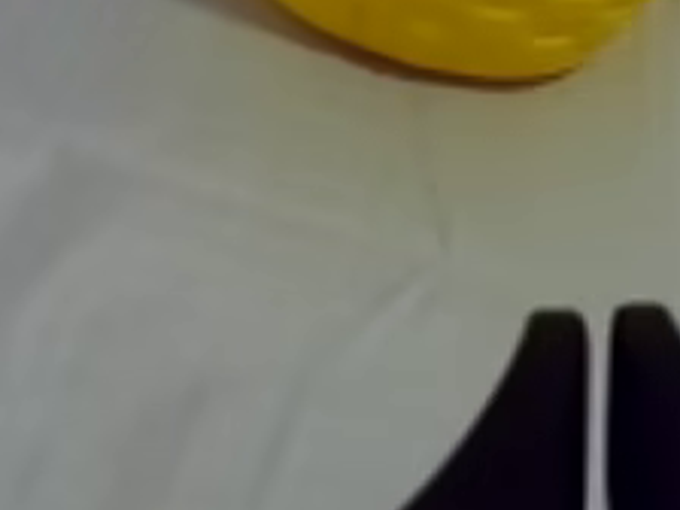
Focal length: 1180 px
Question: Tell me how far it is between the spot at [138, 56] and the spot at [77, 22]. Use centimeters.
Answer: They're about 2.9 centimeters apart.

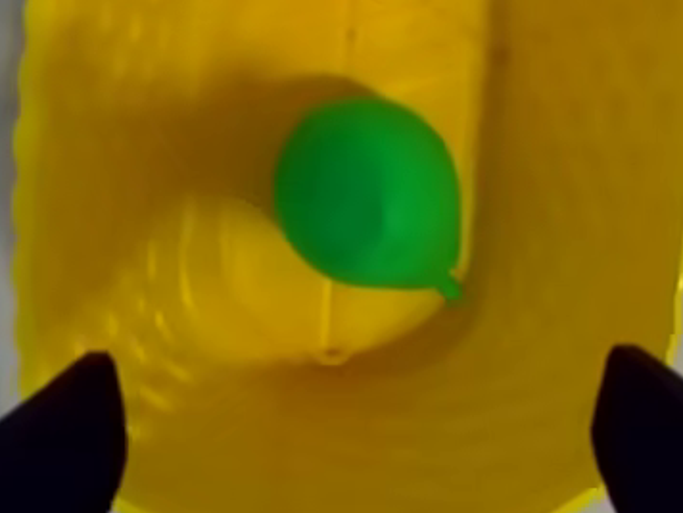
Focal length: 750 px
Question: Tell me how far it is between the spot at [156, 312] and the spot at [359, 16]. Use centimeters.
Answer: They're about 13.8 centimeters apart.

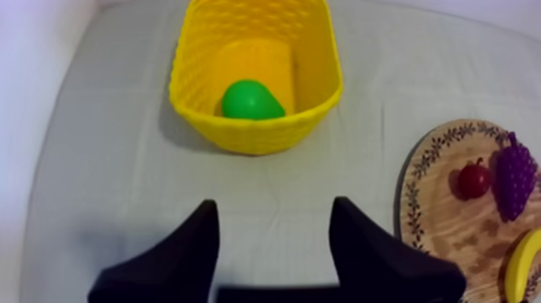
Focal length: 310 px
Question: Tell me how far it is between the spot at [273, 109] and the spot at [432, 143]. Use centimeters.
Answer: They're about 24.5 centimeters apart.

